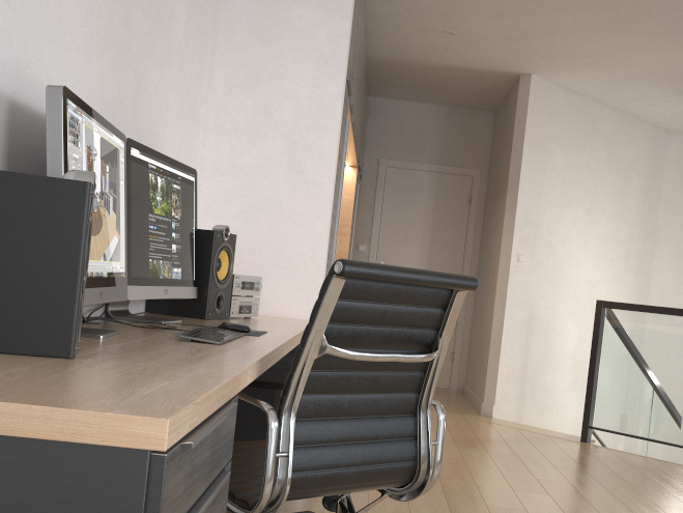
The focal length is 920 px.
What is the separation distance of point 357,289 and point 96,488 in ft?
3.14

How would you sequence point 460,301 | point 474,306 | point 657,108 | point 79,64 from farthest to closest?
point 474,306
point 657,108
point 79,64
point 460,301

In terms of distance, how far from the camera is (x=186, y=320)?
127 inches

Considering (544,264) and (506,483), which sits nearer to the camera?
(506,483)

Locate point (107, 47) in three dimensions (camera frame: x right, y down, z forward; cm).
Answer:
(-67, -60, 273)

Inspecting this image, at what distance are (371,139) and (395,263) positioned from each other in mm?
1198

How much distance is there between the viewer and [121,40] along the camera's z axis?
2.87 metres

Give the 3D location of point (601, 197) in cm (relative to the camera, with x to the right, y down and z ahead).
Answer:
(228, -52, 796)

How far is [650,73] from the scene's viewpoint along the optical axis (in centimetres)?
668

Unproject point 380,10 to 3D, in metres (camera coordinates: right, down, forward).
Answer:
(0.26, -1.58, 6.03)

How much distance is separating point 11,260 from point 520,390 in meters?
6.08

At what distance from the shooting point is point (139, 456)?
3.85 ft

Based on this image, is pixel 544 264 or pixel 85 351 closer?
pixel 85 351

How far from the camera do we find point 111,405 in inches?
48.6

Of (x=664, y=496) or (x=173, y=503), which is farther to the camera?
(x=664, y=496)

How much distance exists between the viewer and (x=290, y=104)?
4.21 metres

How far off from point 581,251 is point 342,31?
4247 millimetres

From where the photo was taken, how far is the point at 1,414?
118cm

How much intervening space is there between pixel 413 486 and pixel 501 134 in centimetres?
610

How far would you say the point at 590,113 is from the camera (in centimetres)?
775

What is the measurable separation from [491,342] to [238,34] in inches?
148

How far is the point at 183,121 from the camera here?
12.5 ft

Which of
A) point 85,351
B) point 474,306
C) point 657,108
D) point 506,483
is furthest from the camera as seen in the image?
point 474,306
